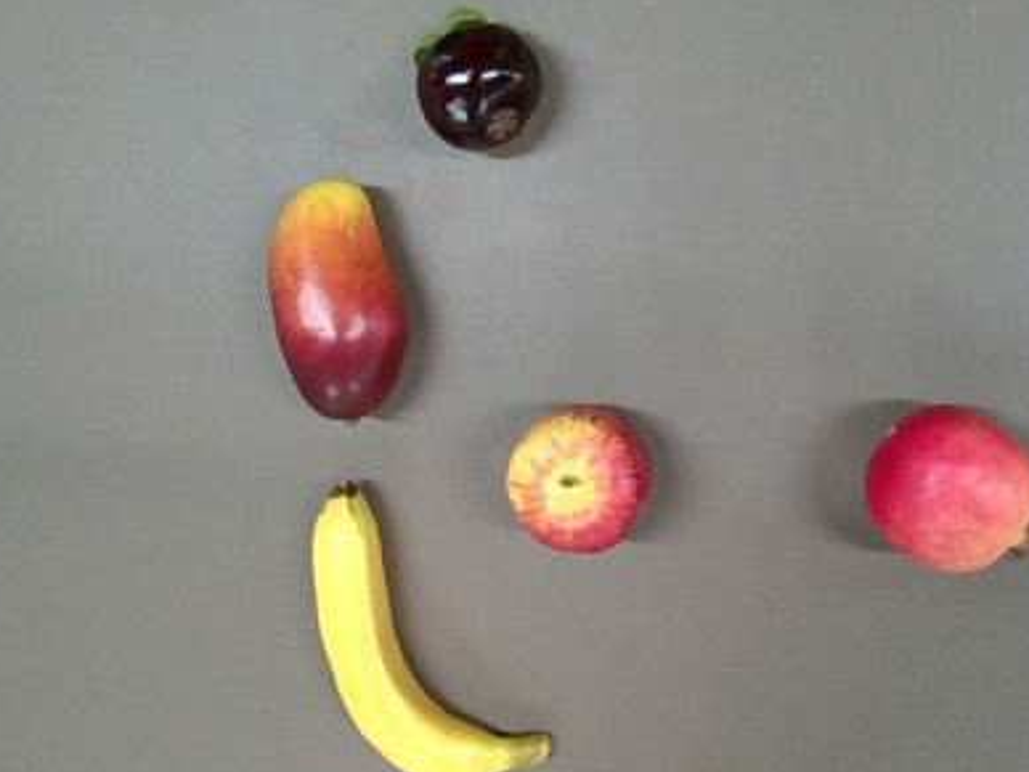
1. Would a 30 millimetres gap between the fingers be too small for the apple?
yes
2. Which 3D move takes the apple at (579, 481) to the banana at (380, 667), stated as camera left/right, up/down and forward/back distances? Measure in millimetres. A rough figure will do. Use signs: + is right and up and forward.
[-109, -104, 71]
